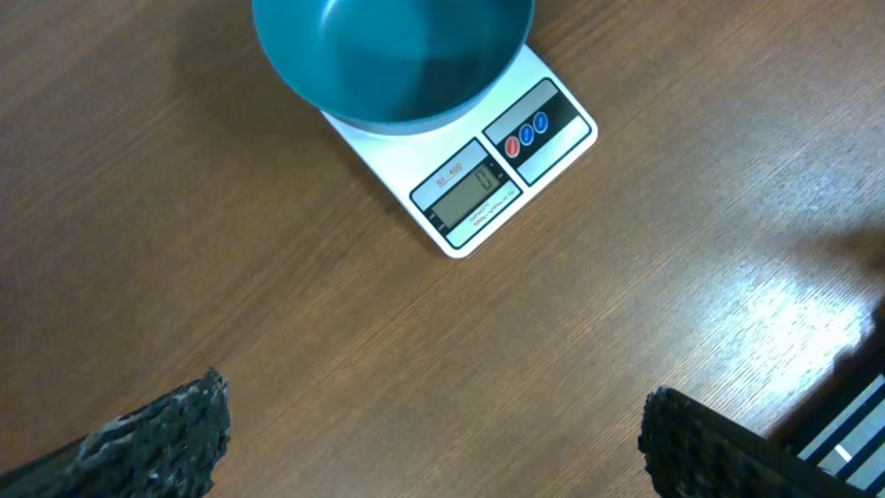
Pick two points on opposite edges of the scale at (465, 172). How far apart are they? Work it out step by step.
Physical size ≈ 15.1 cm
Edges: (390, 189), (539, 60)
Size in the image = √((539 - 390)² + (189 - 60)²) = 197 px
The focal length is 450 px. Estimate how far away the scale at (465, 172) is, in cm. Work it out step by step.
Distance = focal length · physical size / size in the image = 450 · 15.1 / 197 = 34.5 cm
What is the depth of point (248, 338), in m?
0.342
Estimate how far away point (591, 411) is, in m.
0.334
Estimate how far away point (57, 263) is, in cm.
35.1
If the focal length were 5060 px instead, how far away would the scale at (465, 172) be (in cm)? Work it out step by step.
Distance = focal length · physical size / size in the image = 5060 · 15.1 / 197 = 387.8 cm
